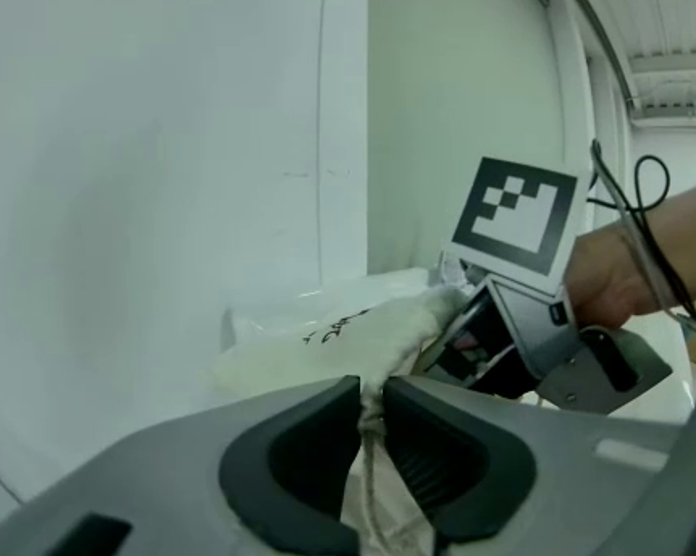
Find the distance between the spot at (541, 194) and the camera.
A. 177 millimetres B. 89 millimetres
B

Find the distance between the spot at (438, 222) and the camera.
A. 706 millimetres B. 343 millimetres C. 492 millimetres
A

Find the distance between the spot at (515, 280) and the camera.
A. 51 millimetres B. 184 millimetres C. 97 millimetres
C

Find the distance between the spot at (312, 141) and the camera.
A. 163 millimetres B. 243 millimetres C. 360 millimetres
C

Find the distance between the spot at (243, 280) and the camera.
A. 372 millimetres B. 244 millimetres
A

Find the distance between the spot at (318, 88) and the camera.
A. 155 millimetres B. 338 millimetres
B

